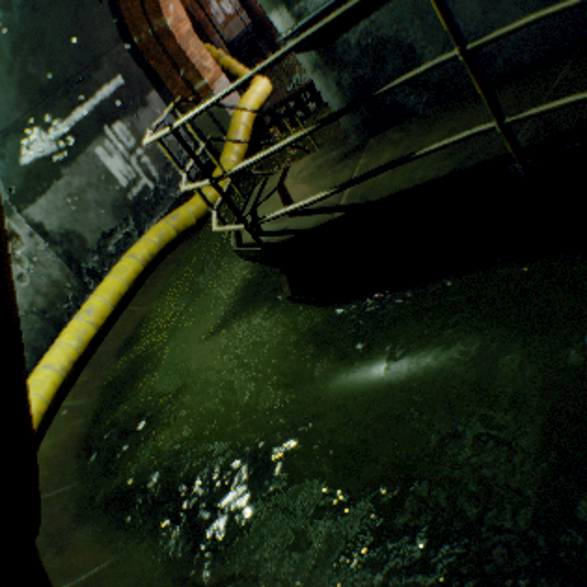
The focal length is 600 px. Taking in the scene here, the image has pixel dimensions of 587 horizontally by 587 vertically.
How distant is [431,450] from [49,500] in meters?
3.66

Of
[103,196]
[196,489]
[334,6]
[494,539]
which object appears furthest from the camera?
[103,196]

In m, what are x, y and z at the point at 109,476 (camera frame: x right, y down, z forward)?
(-1.74, 1.73, 5.35)

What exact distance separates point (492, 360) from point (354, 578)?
168cm

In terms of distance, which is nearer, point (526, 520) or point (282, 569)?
point (526, 520)

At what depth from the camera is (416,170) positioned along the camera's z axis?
4393 mm

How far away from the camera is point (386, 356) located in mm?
4643

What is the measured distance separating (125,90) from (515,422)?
29.2 feet

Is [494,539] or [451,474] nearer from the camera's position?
[494,539]

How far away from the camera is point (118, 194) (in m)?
9.37

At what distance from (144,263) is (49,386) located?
266 cm

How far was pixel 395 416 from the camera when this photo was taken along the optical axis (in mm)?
4079

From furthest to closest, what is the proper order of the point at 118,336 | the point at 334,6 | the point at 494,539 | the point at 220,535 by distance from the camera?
the point at 118,336
the point at 334,6
the point at 220,535
the point at 494,539

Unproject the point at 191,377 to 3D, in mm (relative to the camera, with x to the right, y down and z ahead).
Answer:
(-1124, 918, 6314)

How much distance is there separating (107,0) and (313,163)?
20.6 feet

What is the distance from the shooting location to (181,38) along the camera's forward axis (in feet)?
35.3

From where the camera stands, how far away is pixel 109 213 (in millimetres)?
9094

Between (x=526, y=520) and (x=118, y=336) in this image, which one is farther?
(x=118, y=336)

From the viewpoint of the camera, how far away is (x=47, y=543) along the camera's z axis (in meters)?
4.66

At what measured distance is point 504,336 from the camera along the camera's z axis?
4.11 m

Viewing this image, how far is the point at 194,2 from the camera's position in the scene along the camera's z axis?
30.4 meters

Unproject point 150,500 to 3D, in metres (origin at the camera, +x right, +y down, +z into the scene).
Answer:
(-1.18, 1.70, 4.69)

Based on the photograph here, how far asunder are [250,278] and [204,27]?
2714 cm
